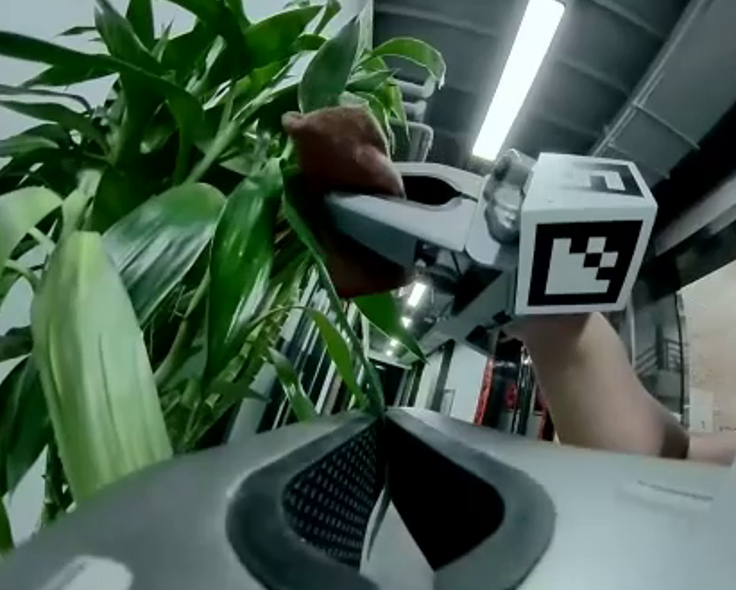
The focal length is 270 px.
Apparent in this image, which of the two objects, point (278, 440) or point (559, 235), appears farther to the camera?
point (559, 235)

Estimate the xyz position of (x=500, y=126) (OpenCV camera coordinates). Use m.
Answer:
(0.927, -1.184, 1.573)

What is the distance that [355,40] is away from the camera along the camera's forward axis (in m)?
0.210

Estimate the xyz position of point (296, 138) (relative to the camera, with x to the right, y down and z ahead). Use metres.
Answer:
(-0.044, -0.092, 0.145)

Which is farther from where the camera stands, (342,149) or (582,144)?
(582,144)

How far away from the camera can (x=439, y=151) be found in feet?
7.461

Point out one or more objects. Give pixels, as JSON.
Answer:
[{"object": "thin leaf", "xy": [355, 363]}]

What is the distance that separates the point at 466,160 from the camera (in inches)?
88.54

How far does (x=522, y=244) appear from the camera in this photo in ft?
0.364

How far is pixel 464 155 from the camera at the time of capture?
220.6 cm

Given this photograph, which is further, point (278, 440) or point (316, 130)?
point (316, 130)

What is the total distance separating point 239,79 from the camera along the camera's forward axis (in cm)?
22.3

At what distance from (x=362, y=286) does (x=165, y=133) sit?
252mm

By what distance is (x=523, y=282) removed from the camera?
0.123 metres

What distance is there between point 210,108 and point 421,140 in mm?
1995

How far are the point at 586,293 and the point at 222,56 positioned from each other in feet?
1.230

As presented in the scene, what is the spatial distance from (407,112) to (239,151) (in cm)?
177.4

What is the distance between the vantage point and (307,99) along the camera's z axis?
0.214 m
